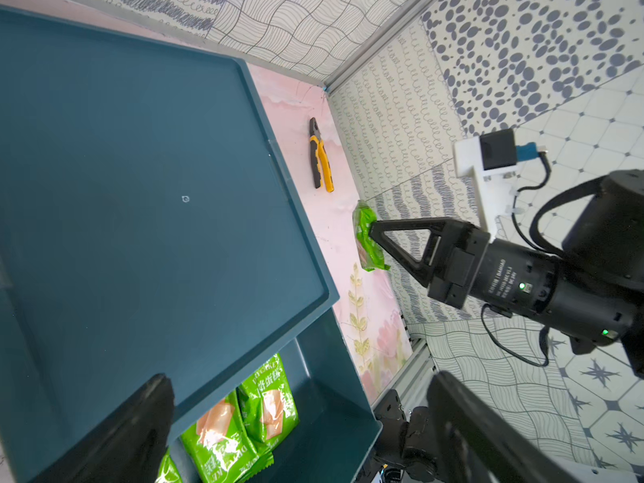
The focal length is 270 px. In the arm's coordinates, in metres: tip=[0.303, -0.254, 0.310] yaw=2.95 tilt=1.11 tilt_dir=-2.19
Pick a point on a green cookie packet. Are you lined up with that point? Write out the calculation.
Green cookie packet: pixel (219, 446)
Going straight down, the gripper lands at: (220, 388)
Error right in the image ~ 0.030 m
Error up in the image ~ -0.033 m
Image right, in the arm's axes = (cos(yaw), sin(yaw)) = (cos(2.95), sin(2.95)) = (-0.982, 0.190)
Image up, in the arm's axes = (-sin(yaw), cos(yaw)) = (-0.190, -0.982)
Move = error right * image right + error up * image up = 0.030 * (-0.982, 0.190) + (-0.033) * (-0.190, -0.982) = (-0.023, 0.038) m
Goal = tip + move = (0.303, -0.254) + (-0.023, 0.038) = (0.280, -0.216) m
Distance to move = sqrt((-0.023)**2 + 0.038**2) = 0.044 m
Lined up (within 0.02 m)? 0.044 >= 0.02, so no
